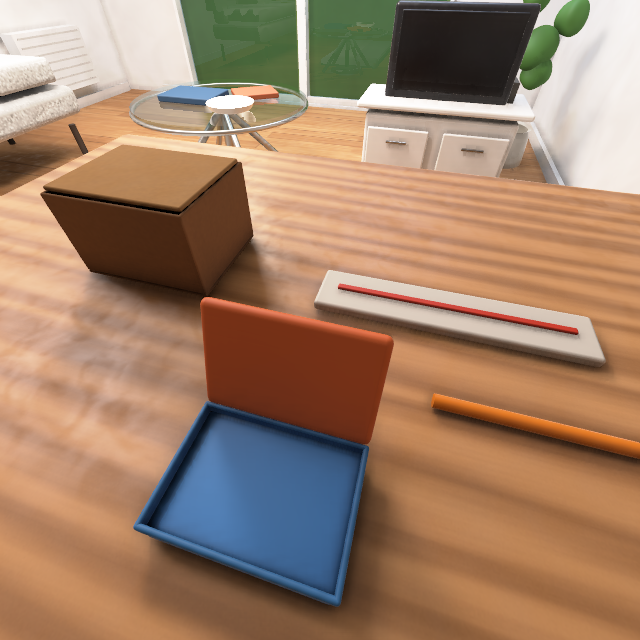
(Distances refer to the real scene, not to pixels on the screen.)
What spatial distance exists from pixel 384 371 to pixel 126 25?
4.984 meters

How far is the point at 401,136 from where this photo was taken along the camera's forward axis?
1944 millimetres

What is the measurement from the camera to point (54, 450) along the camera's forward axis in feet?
0.826

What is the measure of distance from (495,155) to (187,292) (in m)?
2.109

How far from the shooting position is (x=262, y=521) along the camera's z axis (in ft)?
0.684

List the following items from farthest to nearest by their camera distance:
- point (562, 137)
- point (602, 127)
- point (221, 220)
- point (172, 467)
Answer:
point (562, 137) > point (602, 127) > point (221, 220) > point (172, 467)

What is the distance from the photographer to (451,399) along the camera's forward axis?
0.270m

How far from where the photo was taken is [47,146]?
2652 millimetres

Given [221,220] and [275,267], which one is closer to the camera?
[221,220]

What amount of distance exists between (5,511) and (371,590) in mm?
249

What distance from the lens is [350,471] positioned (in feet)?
0.752

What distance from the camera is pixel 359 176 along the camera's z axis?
58.6cm

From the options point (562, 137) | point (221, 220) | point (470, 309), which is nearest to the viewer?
point (470, 309)

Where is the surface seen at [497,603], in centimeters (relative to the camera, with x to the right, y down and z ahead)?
(10.4, 16.7, 19.2)

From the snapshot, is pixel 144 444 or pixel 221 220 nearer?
pixel 144 444

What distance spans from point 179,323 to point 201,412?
0.128 m

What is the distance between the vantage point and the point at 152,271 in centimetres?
36.3

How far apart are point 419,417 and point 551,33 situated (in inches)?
108.28

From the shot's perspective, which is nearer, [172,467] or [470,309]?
[172,467]

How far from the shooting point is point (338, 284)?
367 millimetres

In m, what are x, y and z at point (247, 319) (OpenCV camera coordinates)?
(-0.047, 0.000, 0.212)

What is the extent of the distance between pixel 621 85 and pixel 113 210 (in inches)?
96.87

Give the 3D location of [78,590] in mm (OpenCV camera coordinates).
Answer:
(-144, 162, 195)
